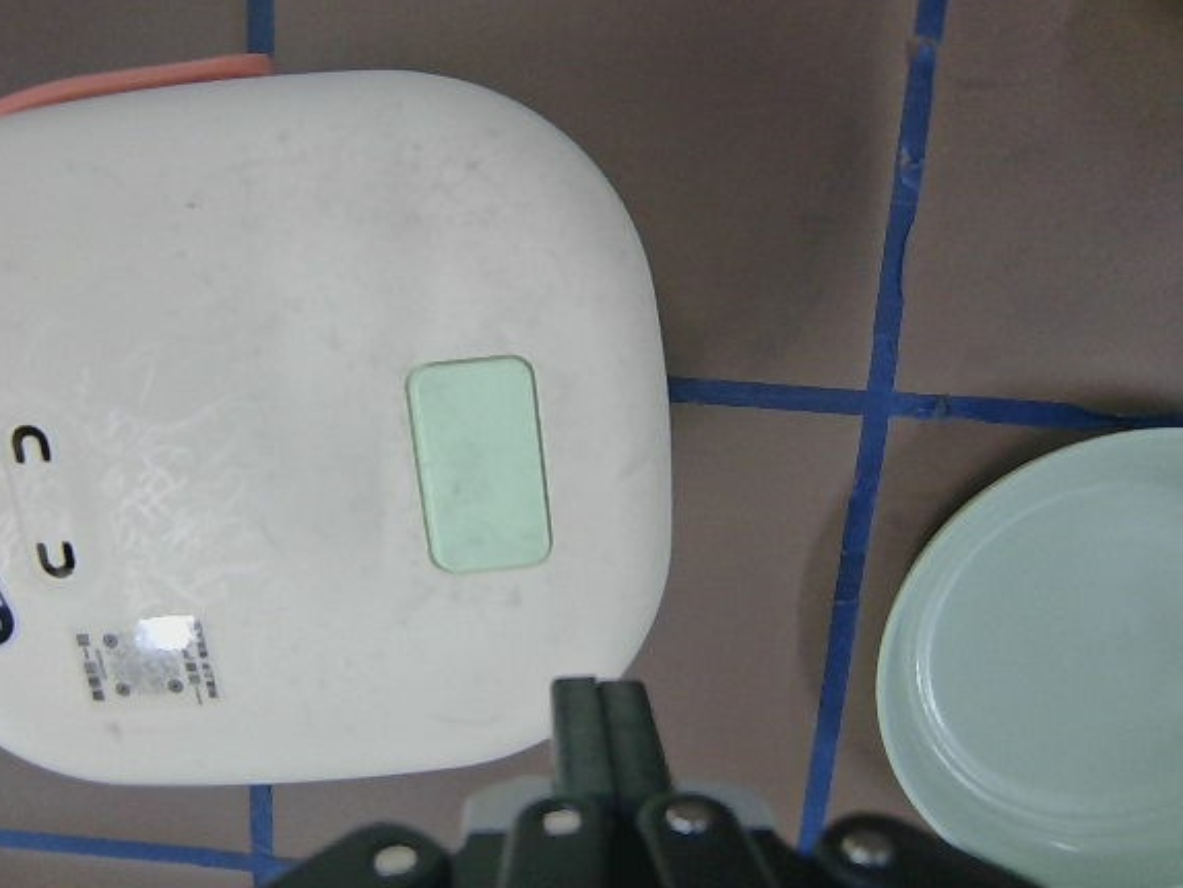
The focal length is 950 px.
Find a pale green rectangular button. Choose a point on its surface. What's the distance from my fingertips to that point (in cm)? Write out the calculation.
Where the fingertips would meet: at (599, 744), depth ≈ 16.0 cm
Pale green rectangular button: at (473, 407), depth ≈ 19.2 cm
Forward = object depth - fingertip depth = 19.2 - 16.0 = 3.2 cm
Right of the fingertips ≈ -2.3 cm
Down from the fingertips ≈ -5.6 cm
Distance = sqrt(forward^2 + right^2 + down^2) = sqrt(3.2^2 + (-2.3)^2 + (-5.6)^2) = 6.8 cm
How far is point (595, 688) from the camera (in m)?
0.15
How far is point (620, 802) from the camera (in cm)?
12.2
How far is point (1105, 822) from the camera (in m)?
0.40
